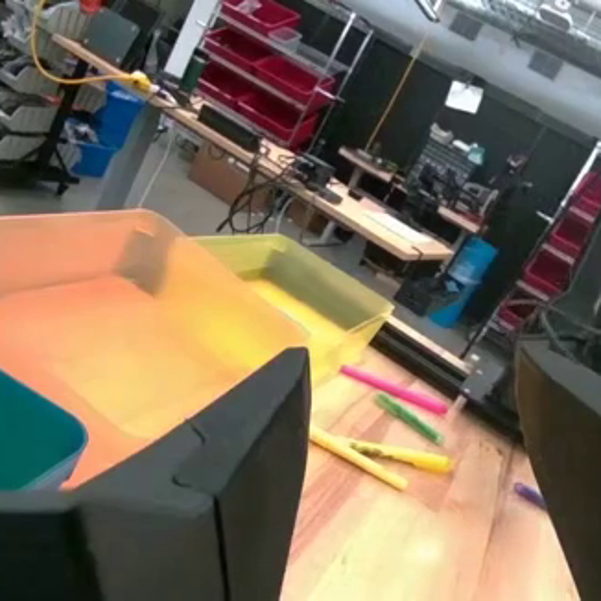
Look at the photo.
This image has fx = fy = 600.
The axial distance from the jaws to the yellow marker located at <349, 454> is 32 cm.
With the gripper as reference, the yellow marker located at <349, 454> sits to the left.
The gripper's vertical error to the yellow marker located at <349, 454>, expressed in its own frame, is 26 cm down.
